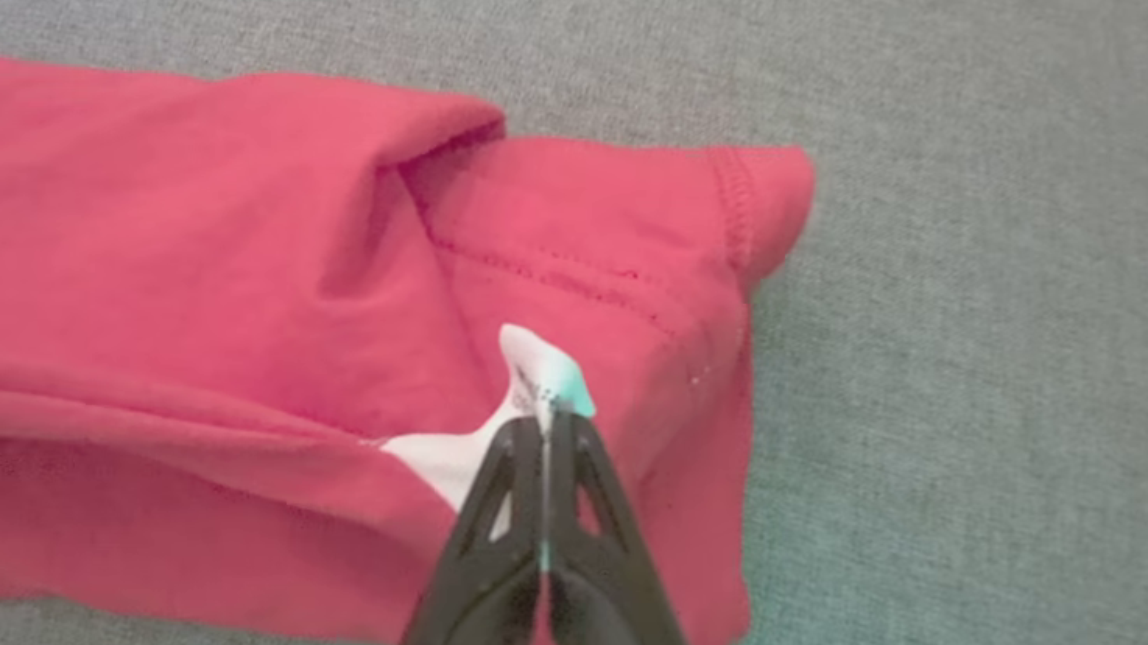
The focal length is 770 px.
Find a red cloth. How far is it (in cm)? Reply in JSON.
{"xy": [7, 321], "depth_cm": 13.6}
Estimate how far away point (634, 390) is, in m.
0.122
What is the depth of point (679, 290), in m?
0.131
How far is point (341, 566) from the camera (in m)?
0.139
